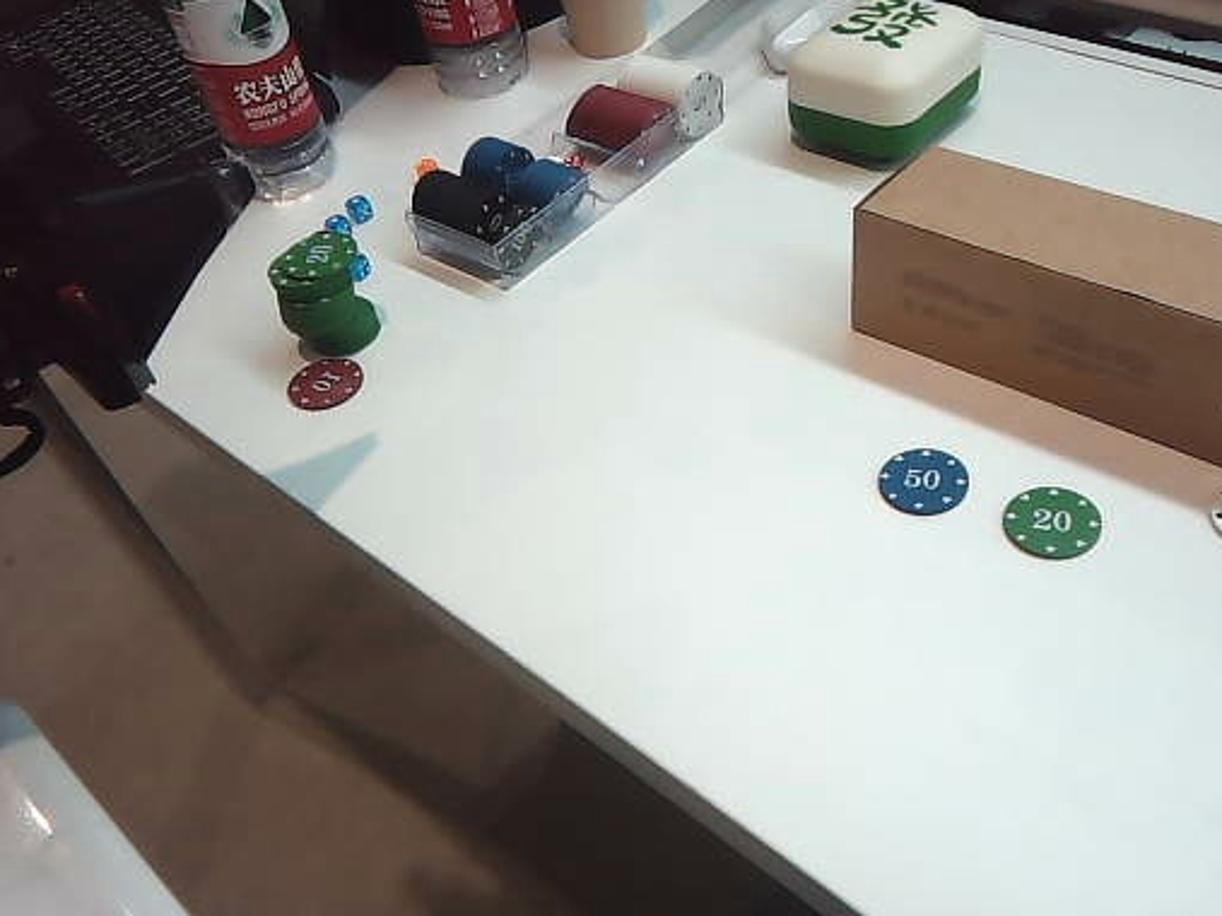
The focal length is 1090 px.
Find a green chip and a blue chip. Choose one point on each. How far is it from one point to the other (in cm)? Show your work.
Green chip: pixel (1049, 521), depth ≈ 45.2 cm
Blue chip: pixel (921, 480), depth ≈ 47.6 cm
Difference in the image plane ≈ 5.1 cm
Depth difference = 47.6 − 45.2 = 2.4 cm
Straight-line distance = √(difference in the image plane² + depth difference²) = √(5.1² + 2.4²) = 5.6 cm
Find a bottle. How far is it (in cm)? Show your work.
Location: (235, 34)
Edge pixels: (207, 104), (302, 69)
Apparent size = √((302 − 207)² + (104 − 69)²) = 101 px
Actual size ≈ 6.0 cm
Depth = focal length × actual size / apparent size = 1090 × 6.0 / 101 = 64.8 cm
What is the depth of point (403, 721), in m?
1.302
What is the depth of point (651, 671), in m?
0.430
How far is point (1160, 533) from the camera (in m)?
0.443
